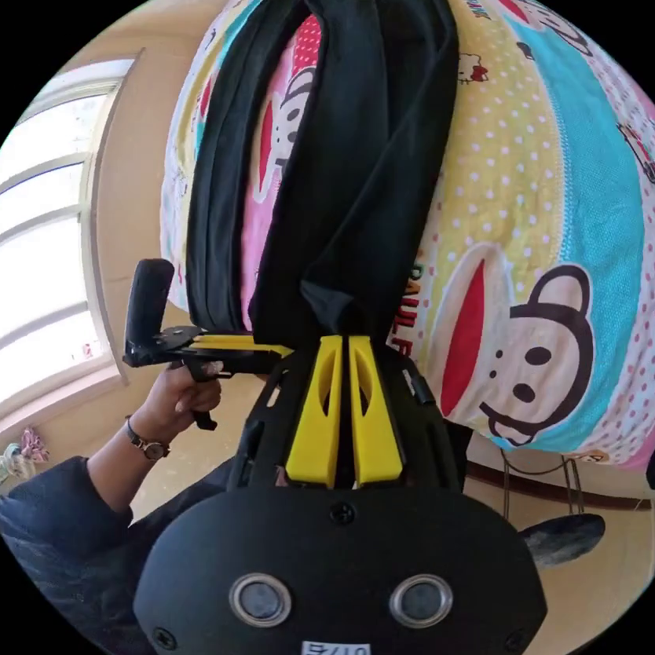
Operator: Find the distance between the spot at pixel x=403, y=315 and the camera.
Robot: 170 millimeters, roughly.
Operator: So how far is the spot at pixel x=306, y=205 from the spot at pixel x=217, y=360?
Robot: 148 millimeters or so.
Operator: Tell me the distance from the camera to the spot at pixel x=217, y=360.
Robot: It's roughly 178 millimeters from the lens.
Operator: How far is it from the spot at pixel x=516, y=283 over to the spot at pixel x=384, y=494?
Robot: Looks like 153 millimeters.
